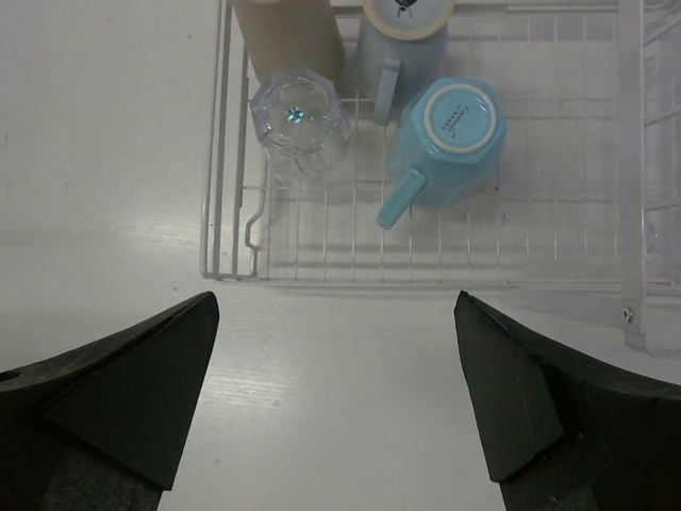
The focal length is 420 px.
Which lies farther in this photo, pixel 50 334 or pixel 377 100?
pixel 50 334

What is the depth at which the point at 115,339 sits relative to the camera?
0.336 ft

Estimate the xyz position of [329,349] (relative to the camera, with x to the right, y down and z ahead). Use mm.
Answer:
(-20, 97, 421)

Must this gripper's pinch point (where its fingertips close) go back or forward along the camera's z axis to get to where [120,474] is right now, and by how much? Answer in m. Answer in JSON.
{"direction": "back", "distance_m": 0.058}

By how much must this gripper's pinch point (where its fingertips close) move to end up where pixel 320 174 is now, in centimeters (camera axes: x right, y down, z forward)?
(-1.8, -8.5, 20.2)

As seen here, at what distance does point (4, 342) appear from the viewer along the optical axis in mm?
434

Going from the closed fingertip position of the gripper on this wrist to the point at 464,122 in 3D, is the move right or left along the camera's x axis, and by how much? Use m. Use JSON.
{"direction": "right", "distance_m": 0.081}

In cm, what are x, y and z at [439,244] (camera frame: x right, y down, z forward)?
(9.2, -0.9, 42.2)

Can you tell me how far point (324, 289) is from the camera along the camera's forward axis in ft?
1.394

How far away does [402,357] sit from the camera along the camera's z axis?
0.418 m

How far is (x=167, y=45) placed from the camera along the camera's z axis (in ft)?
1.455

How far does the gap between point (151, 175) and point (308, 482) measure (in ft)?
1.162

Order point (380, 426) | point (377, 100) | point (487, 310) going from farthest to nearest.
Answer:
point (380, 426)
point (377, 100)
point (487, 310)

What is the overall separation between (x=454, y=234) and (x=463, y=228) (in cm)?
1.1

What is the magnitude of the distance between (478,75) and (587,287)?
0.243 metres

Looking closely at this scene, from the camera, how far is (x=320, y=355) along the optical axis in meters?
0.421

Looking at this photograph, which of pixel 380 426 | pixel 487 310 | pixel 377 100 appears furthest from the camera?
pixel 380 426

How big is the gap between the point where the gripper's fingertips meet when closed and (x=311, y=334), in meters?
0.283

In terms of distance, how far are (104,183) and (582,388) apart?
0.484 meters

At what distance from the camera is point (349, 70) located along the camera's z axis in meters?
0.424

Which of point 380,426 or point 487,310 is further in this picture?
point 380,426

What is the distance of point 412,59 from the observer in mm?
313

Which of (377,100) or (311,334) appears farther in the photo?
(311,334)

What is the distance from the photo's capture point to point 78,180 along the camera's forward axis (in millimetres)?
440

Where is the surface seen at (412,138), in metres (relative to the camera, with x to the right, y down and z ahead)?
(0.042, -0.077, 0.281)

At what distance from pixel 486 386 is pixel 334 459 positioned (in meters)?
0.347

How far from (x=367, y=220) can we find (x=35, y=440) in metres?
0.372
